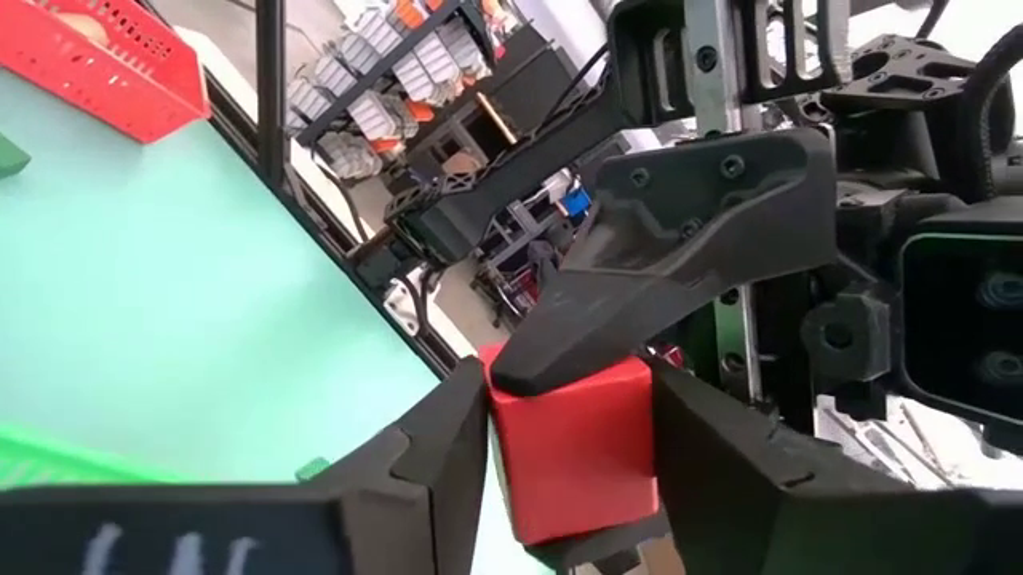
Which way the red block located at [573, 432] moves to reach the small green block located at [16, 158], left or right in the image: left.
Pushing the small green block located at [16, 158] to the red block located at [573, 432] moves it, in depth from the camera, closer
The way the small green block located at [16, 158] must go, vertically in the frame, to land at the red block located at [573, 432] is down.
